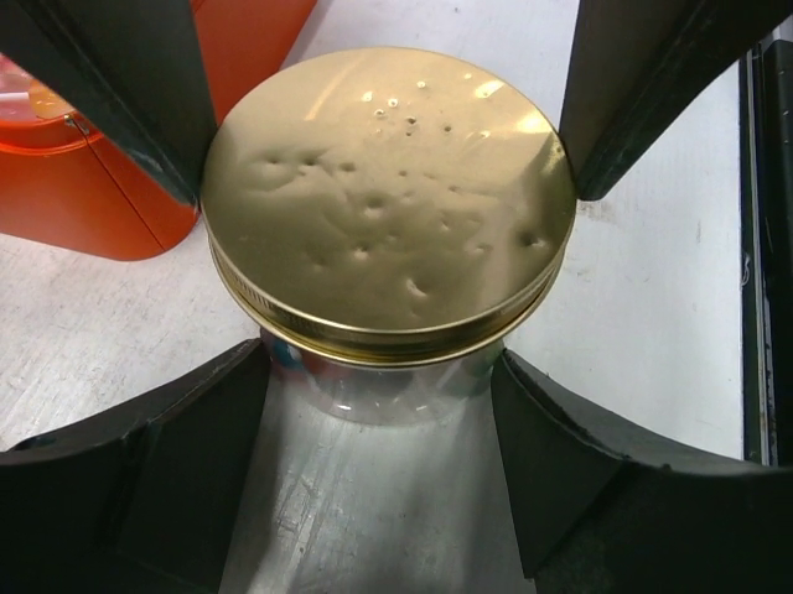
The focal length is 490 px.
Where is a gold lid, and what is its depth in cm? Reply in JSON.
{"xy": [389, 191], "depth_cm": 10.1}
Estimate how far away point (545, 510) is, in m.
0.096
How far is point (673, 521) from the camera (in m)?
0.052
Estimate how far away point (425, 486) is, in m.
0.136
